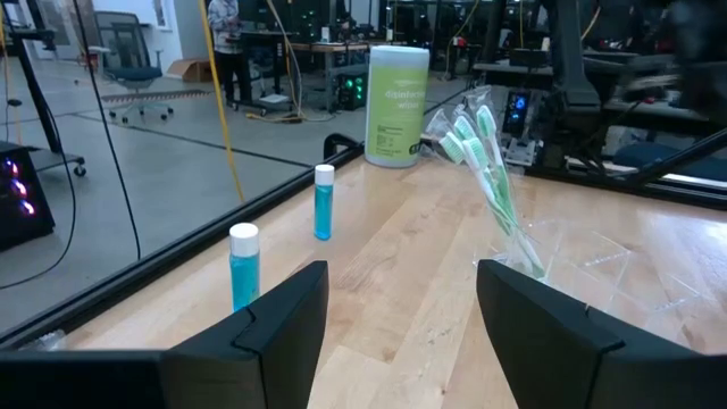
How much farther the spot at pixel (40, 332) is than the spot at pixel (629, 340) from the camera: 24.0 cm.
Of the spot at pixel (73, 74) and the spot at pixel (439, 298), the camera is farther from the spot at pixel (73, 74).
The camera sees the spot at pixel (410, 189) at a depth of 63.4 cm.
